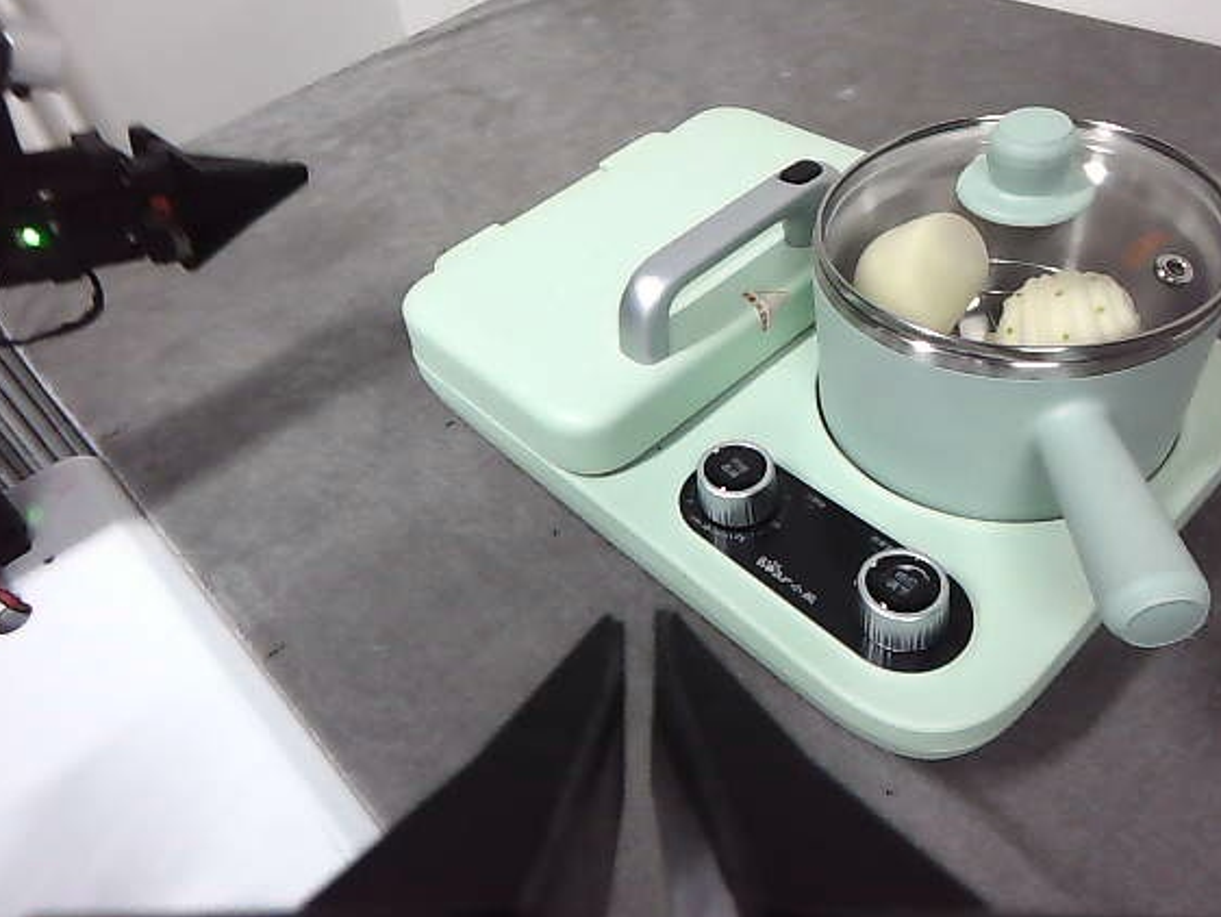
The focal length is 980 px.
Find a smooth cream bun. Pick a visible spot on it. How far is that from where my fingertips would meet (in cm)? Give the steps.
Where the fingertips would meet: at (642, 647), depth ≈ 12.3 cm
Smooth cream bun: at (922, 270), depth ≈ 41.4 cm
Ahead = object depth − fingertip depth = 41.4 − 12.3 = 29.1 cm
Right of the fingertips ≈ 12.1 cm
Down from the fingertips ≈ -8.9 cm
Total distance = √(ahead² + right² + down²) = √(29.1² + 12.1² + (-8.9)²) = 32.7 cm
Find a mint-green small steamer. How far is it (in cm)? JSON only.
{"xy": [1002, 418], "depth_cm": 35.5}
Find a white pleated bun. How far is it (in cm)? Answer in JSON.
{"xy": [1063, 309], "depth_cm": 38.0}
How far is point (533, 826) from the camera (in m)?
0.076
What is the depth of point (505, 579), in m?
0.480
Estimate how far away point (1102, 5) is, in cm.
79.5
